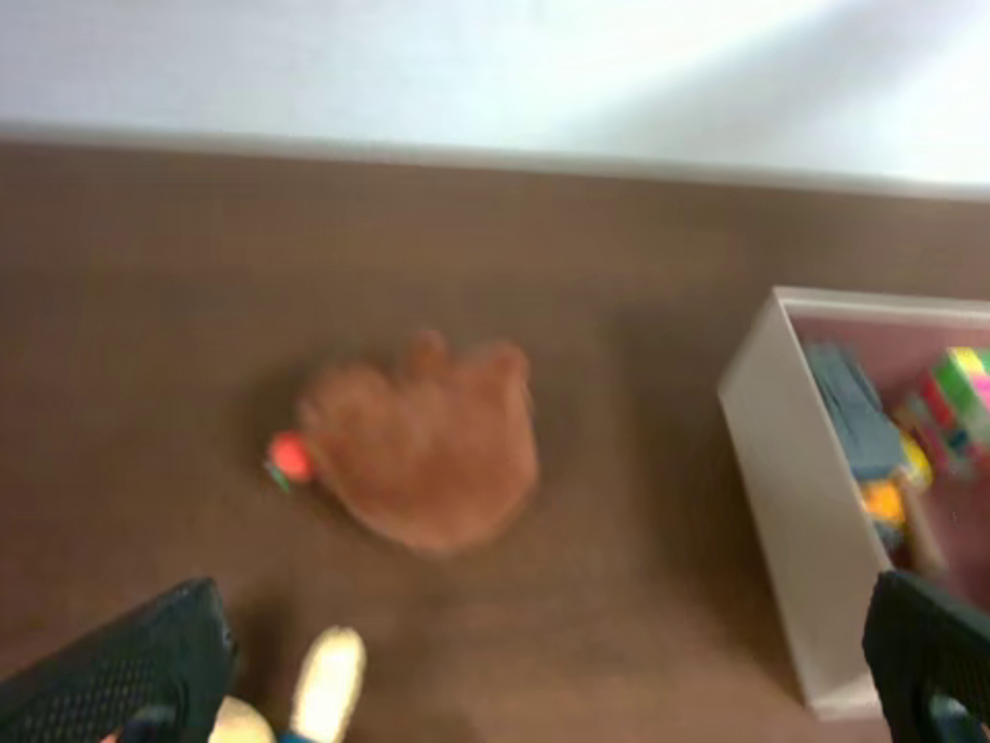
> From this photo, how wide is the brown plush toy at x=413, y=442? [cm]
The breadth of the brown plush toy at x=413, y=442 is about 11.1 cm.
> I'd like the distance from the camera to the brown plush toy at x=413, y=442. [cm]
The depth of the brown plush toy at x=413, y=442 is 29.6 cm.
